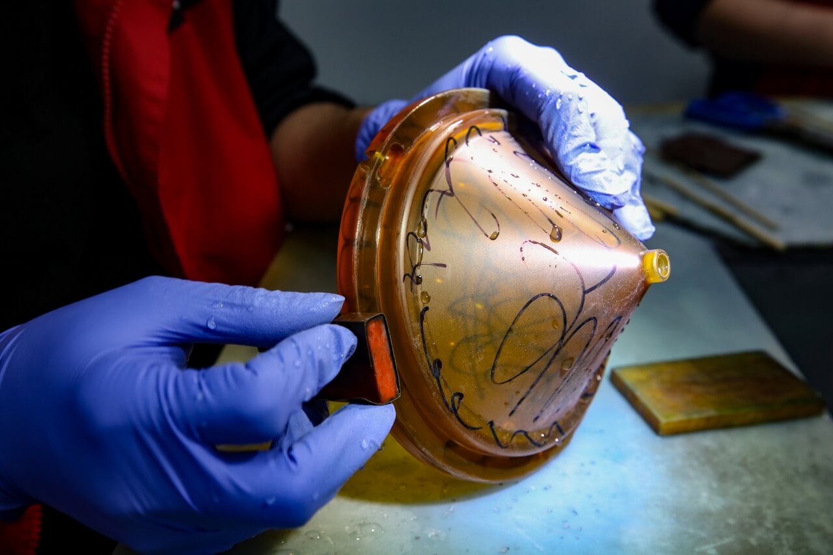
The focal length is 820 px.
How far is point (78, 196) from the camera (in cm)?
40.1
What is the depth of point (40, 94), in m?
0.392
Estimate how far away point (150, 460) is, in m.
0.294
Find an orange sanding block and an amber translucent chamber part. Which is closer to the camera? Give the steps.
Orange sanding block: at (716, 392), depth ≈ 42.8 cm
Amber translucent chamber part: at (485, 285), depth ≈ 32.0 cm
Compare the depths: 32.0 < 42.8
Closer: amber translucent chamber part
